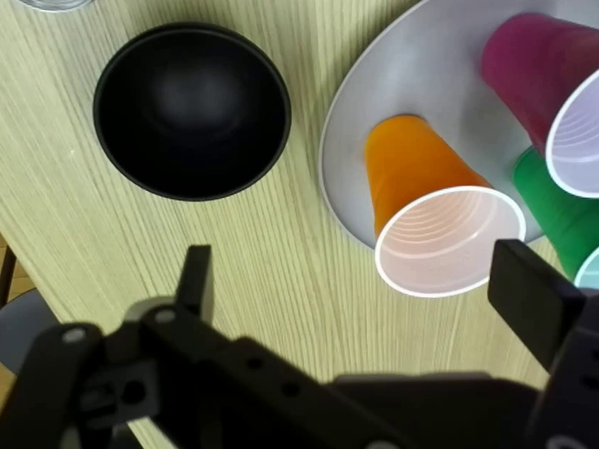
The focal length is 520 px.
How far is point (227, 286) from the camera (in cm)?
50.2
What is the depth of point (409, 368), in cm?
61.6
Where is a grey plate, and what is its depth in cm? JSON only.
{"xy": [356, 147], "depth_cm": 41.1}
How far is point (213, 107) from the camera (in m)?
0.37
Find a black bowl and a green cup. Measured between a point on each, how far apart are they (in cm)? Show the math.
Black bowl: at (192, 112), depth ~ 36.8 cm
Green cup: at (561, 204), depth ~ 37.7 cm
Offset across the image ~ 27.7 cm
Depth offset = 37.7 - 36.8 = 0.9 cm
Total distance = sqrt(offset across the image**2 + depth offset**2) = sqrt(27.7**2 + 0.9**2) = 27.7 cm
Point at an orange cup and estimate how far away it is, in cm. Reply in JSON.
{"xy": [420, 169], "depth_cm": 32.4}
